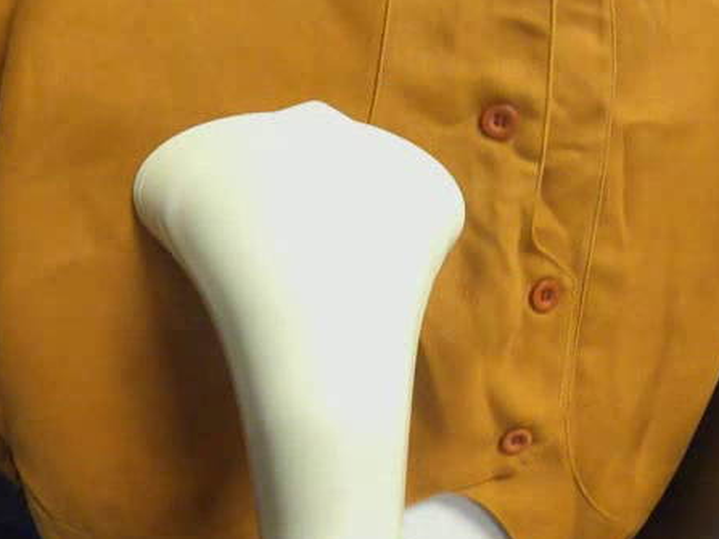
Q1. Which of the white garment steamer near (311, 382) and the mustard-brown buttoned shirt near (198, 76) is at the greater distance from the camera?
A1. the mustard-brown buttoned shirt

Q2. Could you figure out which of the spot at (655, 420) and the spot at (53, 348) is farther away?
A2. the spot at (655, 420)

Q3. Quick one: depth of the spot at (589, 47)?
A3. 0.183 metres

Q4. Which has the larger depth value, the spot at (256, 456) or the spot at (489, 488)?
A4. the spot at (489, 488)

